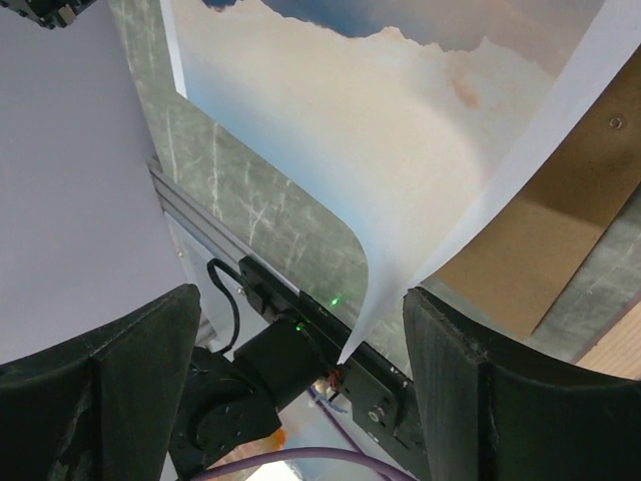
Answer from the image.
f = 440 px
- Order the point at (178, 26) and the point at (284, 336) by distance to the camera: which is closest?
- The point at (178, 26).
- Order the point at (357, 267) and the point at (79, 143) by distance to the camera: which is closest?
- The point at (357, 267).
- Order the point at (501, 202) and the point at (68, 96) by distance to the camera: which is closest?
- The point at (501, 202).
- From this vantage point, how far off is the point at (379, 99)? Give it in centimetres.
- 19.6cm.
